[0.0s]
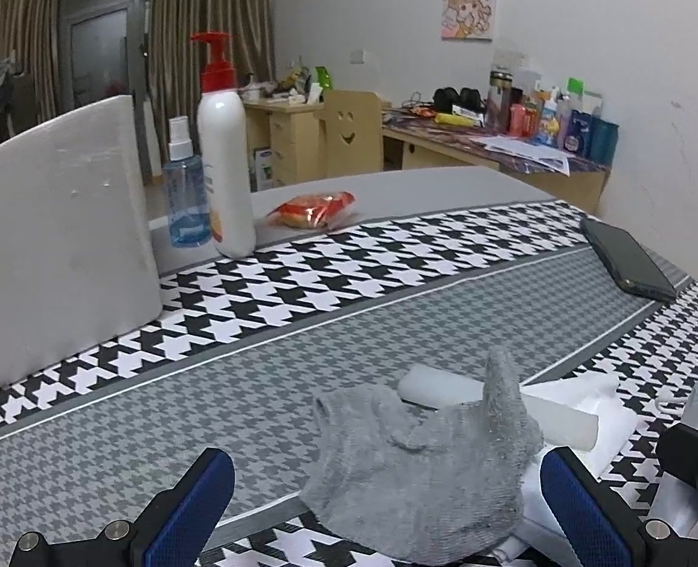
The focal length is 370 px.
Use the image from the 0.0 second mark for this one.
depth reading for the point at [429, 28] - 141.1 centimetres
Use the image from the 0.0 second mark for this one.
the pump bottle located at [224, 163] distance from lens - 27.2 centimetres
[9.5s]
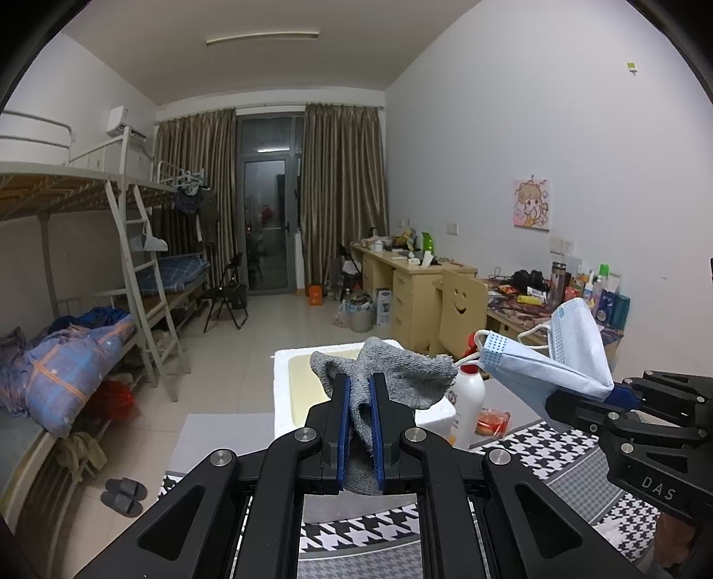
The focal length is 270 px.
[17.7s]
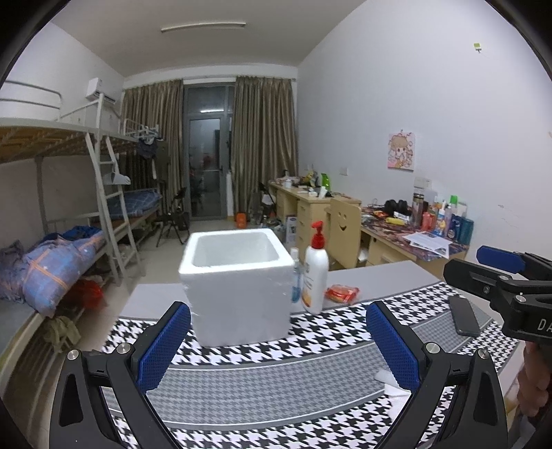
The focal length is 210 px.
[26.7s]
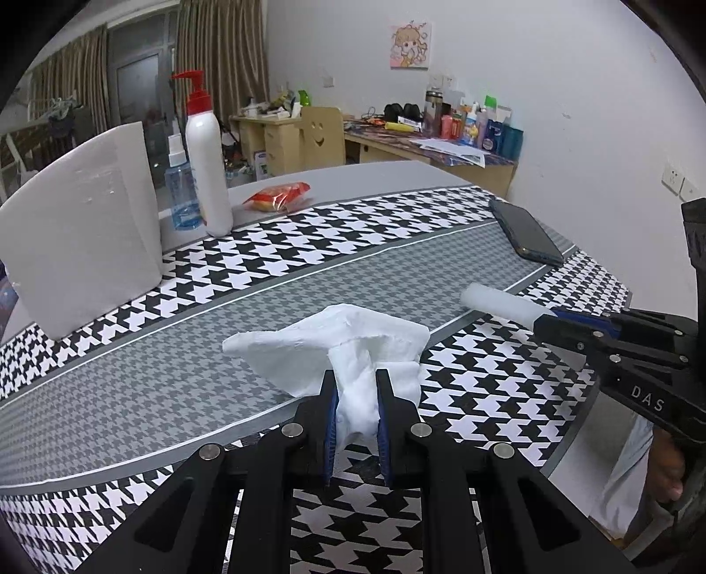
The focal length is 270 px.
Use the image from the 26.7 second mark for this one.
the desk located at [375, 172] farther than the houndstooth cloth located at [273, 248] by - 19.7 centimetres
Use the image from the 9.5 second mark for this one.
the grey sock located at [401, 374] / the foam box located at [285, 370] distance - 20.9 centimetres
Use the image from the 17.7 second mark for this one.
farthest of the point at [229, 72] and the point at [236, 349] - The point at [229, 72]
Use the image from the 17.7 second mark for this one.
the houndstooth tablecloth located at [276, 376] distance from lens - 28.5 centimetres
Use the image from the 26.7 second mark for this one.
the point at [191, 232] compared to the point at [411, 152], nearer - The point at [191, 232]
